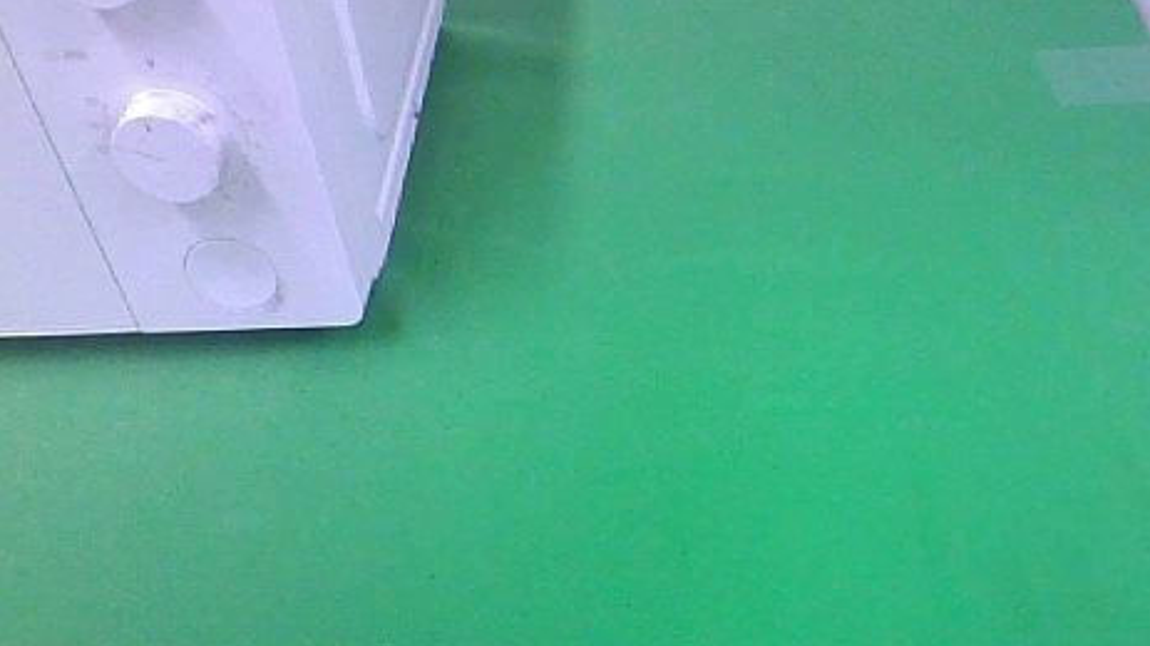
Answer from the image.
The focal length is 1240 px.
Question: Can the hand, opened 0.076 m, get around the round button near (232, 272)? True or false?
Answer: True.

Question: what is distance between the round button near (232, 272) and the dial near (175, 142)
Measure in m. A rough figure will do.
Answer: ~0.07 m.

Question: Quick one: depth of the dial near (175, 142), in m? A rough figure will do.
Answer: ~0.43 m.

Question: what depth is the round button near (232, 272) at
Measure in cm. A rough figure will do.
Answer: ~49 cm.

